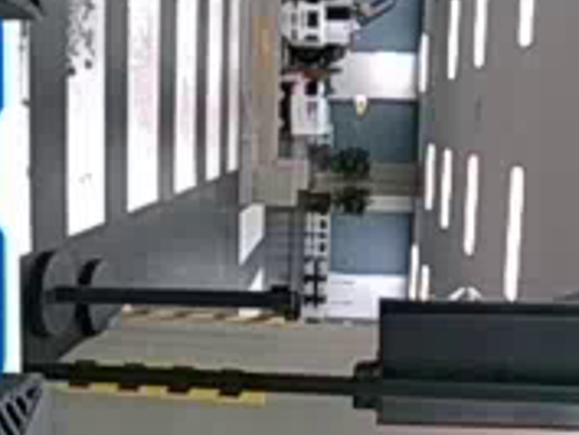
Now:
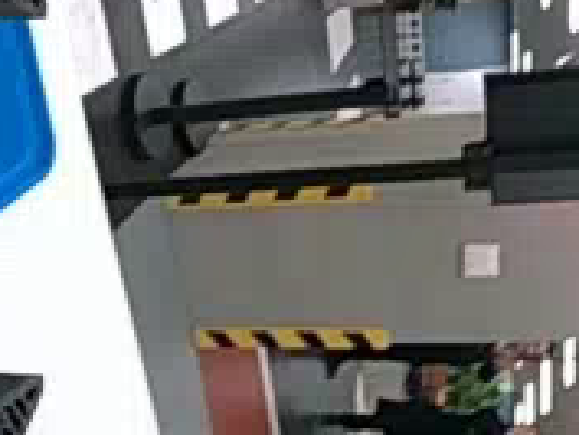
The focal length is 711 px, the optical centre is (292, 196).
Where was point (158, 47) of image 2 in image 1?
[76, 226]
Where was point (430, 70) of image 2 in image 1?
[333, 270]
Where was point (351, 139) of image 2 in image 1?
[249, 338]
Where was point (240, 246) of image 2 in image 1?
out of view
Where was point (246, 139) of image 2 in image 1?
[147, 325]
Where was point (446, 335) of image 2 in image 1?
out of view
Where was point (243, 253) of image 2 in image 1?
out of view
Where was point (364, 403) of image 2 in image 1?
out of view
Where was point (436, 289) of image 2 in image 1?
out of view
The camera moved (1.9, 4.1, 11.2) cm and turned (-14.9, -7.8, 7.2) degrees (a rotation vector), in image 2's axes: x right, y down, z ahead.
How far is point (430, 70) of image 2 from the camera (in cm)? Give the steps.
Same point in image 1: (333, 270)
Lens distortion: small
Without the rotation = (333, 270) rotated by (14.9, 7.8, -7.2) degrees = (430, 72)
Disparity in y = 72 − 70 = 2 px, too small to triangulate
Depth by eye ≈ 1209.0 cm
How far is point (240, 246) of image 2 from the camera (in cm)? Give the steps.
Same point in image 1: out of view, so can't triangulate
Depth by eye ≈ 270.7 cm
